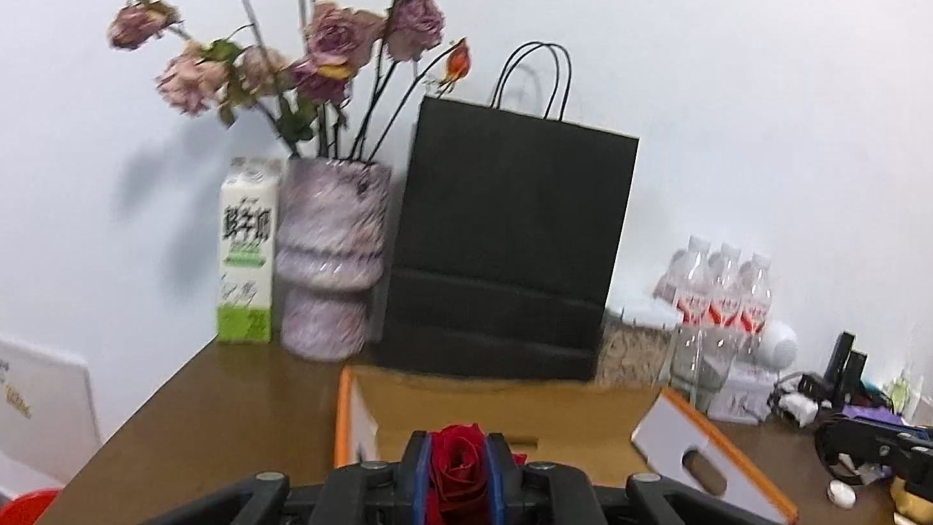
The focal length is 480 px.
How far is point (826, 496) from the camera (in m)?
0.417
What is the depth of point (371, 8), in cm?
53.4
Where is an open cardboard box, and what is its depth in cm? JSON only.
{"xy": [515, 410], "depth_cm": 45.6}
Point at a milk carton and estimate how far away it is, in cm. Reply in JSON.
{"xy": [247, 255], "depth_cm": 54.4}
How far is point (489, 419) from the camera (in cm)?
45.6
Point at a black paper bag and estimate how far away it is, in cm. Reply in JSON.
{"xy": [509, 242], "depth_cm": 53.6}
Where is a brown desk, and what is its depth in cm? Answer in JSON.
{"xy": [218, 410], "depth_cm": 42.9}
